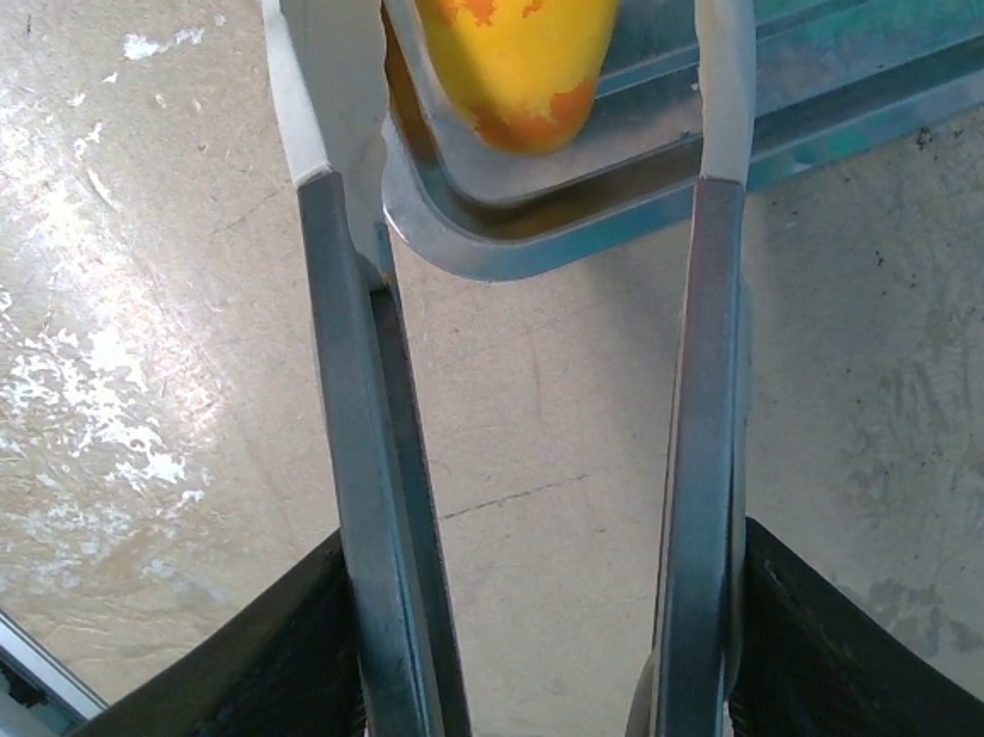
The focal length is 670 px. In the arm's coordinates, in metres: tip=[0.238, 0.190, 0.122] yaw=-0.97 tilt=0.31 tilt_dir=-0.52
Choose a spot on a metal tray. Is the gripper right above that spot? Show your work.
Metal tray: pixel (899, 22)
Going straight down, the gripper lands at: (441, 305)
Gap right in the picture: about 0.146 m
Gap up in the picture: about 0.079 m
Picture right, in the arm's axes = (cos(yaw), sin(yaw)) = (cos(-0.97), sin(-0.97)) = (0.565, -0.825)
Picture up, in the arm's axes = (-sin(yaw), cos(yaw)) = (0.825, 0.565)
Move = gap right * picture right + gap up * picture up = 0.146 * (0.565, -0.825) + 0.079 * (0.825, 0.565) = (0.148, -0.076) m
New position = tip + move = (0.238, 0.190) + (0.148, -0.076) = (0.386, 0.114) m
Length of the move = sqrt(0.148^2 + (-0.076)^2) = 0.166 m
Lined up (within 0.02 m)? 0.166 >= 0.02, so no
